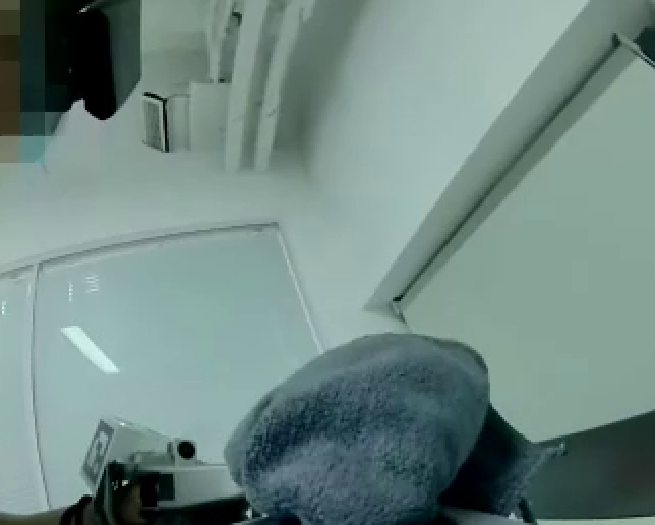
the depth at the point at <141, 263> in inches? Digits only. 51.9
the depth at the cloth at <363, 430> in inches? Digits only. 3.1
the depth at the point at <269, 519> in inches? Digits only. 2.6
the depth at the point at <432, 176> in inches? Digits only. 36.8
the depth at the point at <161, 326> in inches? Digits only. 45.9
